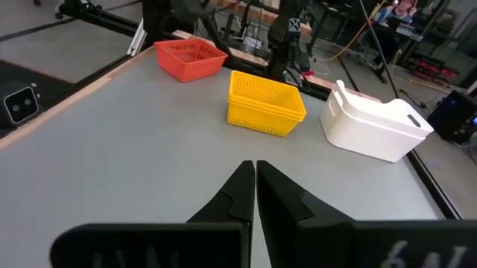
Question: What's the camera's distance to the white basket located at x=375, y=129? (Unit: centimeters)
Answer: It's about 48.9cm away.

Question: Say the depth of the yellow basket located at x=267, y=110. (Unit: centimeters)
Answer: About 44.9cm.

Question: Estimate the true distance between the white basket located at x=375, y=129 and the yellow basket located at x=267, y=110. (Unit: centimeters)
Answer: It's about 23.0cm.

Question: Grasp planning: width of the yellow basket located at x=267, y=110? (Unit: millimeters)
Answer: It's about 145mm across.

